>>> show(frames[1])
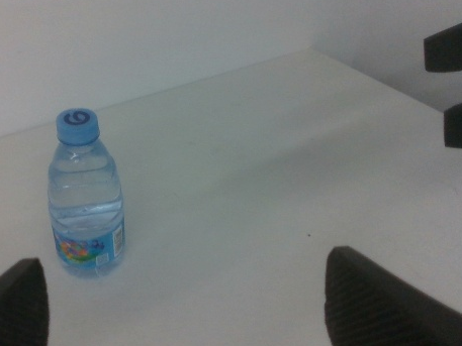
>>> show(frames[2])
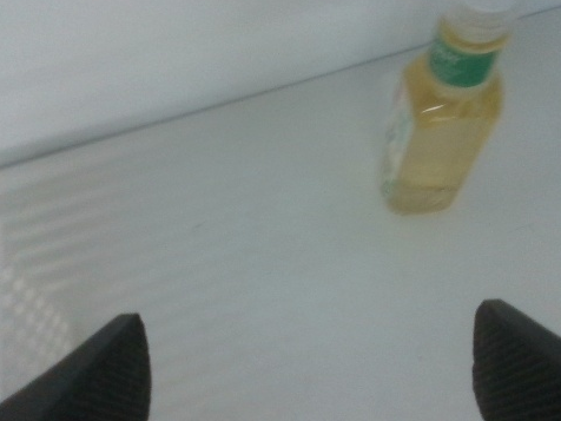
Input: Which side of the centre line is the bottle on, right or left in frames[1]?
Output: Left
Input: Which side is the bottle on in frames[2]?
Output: Right
